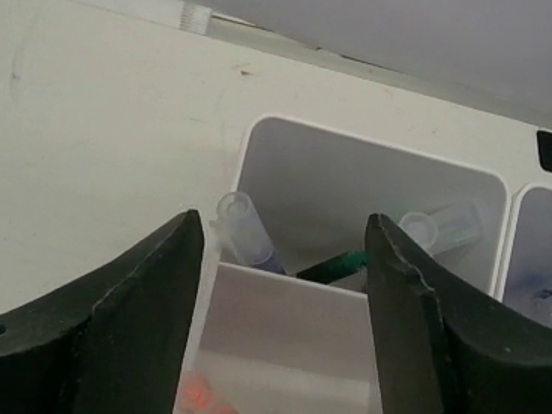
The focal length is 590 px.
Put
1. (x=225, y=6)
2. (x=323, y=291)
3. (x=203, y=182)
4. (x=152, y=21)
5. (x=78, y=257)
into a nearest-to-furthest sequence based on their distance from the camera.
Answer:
(x=323, y=291), (x=78, y=257), (x=203, y=182), (x=152, y=21), (x=225, y=6)

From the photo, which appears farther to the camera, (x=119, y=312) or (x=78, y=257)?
(x=78, y=257)

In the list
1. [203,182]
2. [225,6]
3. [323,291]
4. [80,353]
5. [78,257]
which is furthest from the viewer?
[225,6]

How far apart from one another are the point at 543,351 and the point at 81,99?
1.035 ft

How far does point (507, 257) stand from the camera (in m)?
0.199

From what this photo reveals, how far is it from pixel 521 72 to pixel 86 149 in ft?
1.003

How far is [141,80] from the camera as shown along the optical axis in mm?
352

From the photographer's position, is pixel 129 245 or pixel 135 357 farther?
pixel 129 245

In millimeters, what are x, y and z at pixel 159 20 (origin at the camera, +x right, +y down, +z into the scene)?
(-76, -123, 382)

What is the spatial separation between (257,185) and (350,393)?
0.134m

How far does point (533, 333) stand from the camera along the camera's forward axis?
0.077 metres

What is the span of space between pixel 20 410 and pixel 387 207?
175 mm

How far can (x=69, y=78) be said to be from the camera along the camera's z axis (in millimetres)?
342

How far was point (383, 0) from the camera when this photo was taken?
15.00 inches

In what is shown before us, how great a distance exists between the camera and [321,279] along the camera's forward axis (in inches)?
9.75

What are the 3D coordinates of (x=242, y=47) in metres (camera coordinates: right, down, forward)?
(-0.022, -0.104, 0.378)

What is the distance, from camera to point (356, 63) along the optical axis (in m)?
0.416

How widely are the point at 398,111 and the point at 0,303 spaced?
0.256 metres

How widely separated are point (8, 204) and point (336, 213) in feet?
0.577

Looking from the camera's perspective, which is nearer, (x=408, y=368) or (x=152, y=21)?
(x=408, y=368)

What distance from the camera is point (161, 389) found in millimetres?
114

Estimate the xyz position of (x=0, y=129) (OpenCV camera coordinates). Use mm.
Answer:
(-148, -42, 320)

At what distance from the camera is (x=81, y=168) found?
320 mm
